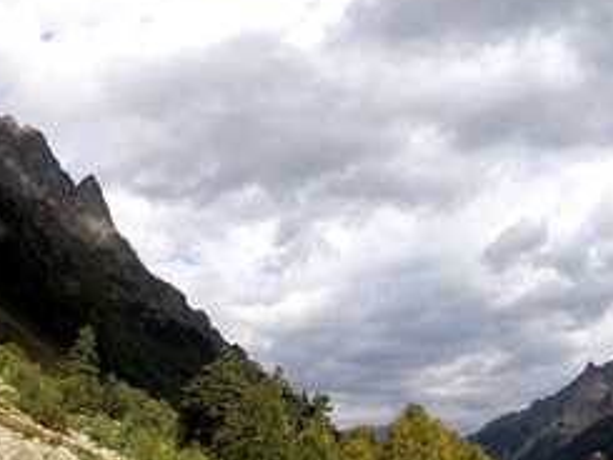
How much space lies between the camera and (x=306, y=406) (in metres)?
76.4

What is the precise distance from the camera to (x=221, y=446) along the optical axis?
905 inches

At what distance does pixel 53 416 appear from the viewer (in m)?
57.7

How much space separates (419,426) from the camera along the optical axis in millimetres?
37919

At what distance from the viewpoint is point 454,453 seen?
37.6 m

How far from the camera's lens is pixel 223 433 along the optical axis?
22.9 metres

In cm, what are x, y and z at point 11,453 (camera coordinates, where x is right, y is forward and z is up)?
(-1325, 3874, -1027)

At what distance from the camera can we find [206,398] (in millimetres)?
79847

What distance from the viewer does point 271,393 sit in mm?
24427

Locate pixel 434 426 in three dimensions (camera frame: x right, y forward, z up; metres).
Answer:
(6.20, 38.90, -9.49)

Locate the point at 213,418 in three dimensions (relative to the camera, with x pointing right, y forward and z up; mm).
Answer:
(-8419, 77609, -17742)

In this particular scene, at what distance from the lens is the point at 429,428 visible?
3816 centimetres
